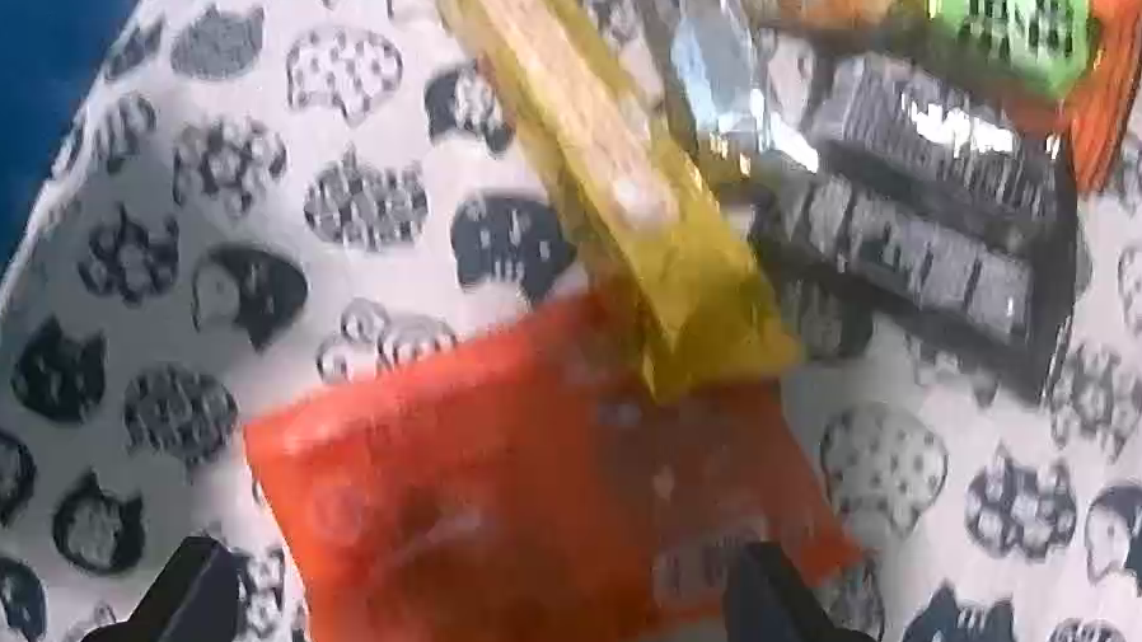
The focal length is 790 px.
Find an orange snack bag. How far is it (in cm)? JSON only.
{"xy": [491, 514], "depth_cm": 19.7}
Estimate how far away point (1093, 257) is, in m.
0.211
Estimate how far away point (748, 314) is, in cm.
19.9
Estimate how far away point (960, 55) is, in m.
0.201
